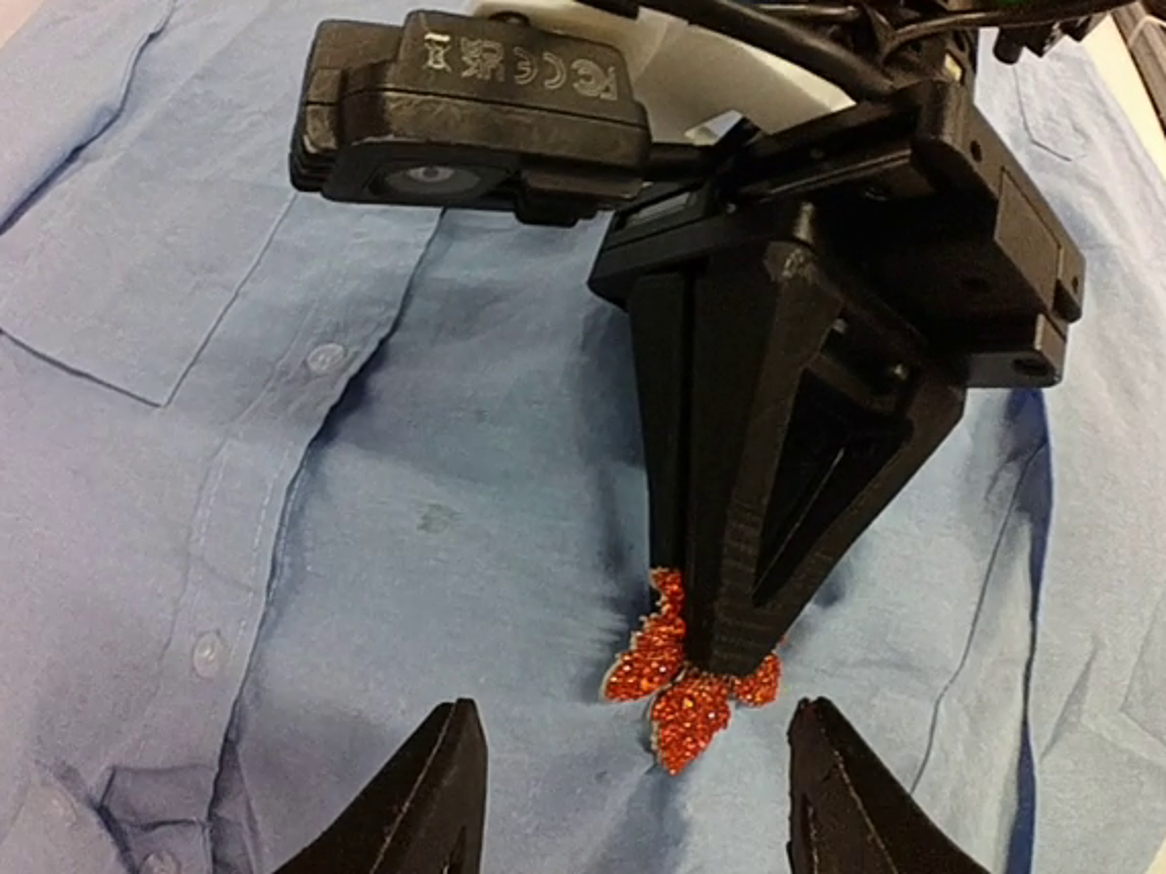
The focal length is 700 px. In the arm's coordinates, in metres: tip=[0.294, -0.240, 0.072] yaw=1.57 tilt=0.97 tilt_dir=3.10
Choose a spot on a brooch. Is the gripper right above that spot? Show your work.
Brooch: at (691, 689)
Spot straight below the gripper: (620, 741)
Gap right in the picture ~ 0.013 m
Gap up in the picture ~ 0.011 m
Picture right, in the arm's axes = (cos(yaw), sin(yaw)) = (cos(1.57), sin(1.57)) = (0.001, 1.000)
Picture up, in the arm's axes = (-sin(yaw), cos(yaw)) = (-1.000, 0.001)
Move = gap right * picture right + gap up * picture up = 0.013 * (0.001, 1.000) + 0.011 * (-1.000, 0.001) = (-0.011, 0.013) m
New position = tip + move = (0.294, -0.240) + (-0.011, 0.013) = (0.283, -0.227) m
Length of the move = sqrt((-0.011)**2 + 0.013**2) = 0.017 m
Lined up (within 0.02 m)? 0.017 < 0.02, so yes
